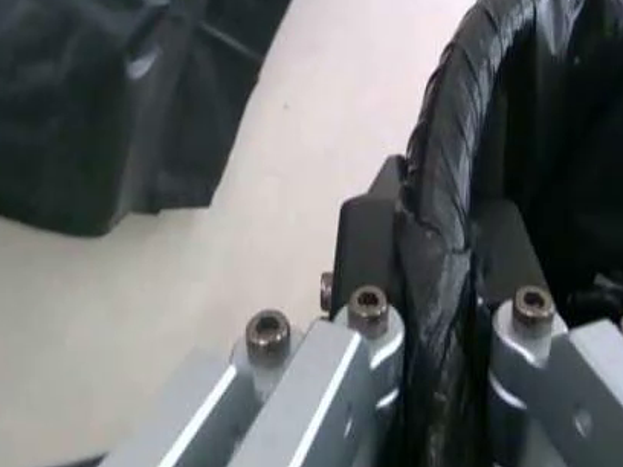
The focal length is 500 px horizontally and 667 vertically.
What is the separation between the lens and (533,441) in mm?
87

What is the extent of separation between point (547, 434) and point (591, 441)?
1.2cm

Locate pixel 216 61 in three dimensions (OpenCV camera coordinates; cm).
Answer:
(-8.4, -11.6, 45.2)

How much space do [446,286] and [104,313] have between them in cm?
52.7

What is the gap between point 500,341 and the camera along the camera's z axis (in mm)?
86

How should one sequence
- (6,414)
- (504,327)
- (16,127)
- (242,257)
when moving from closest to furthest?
(504,327)
(16,127)
(6,414)
(242,257)

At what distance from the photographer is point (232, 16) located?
1.445 feet

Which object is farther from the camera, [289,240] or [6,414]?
[289,240]

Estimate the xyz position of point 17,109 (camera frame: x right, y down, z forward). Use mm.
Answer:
(-179, -58, 325)

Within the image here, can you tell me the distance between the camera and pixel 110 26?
33.1 centimetres

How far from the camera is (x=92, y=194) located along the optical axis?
36.1 centimetres

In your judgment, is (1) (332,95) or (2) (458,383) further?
(1) (332,95)

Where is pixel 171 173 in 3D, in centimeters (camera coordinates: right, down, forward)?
(-12.5, -4.2, 46.9)

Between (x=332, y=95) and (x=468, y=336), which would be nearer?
(x=468, y=336)

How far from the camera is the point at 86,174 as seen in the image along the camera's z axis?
352 mm

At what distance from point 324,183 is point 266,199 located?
9.3cm

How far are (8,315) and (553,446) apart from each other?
523 millimetres

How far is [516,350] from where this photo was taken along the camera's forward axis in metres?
0.08

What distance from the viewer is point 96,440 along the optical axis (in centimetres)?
64.1

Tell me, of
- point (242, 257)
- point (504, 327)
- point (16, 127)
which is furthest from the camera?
point (242, 257)

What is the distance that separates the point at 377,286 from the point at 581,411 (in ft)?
0.13

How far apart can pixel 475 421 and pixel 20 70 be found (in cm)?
32.3

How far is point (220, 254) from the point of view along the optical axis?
622 millimetres
